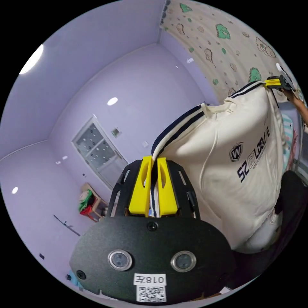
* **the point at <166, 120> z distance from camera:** 204 centimetres.
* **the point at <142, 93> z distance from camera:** 178 centimetres.
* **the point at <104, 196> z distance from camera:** 263 centimetres.
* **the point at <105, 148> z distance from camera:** 219 centimetres.
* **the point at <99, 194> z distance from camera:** 260 centimetres.
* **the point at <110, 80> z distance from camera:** 158 centimetres.
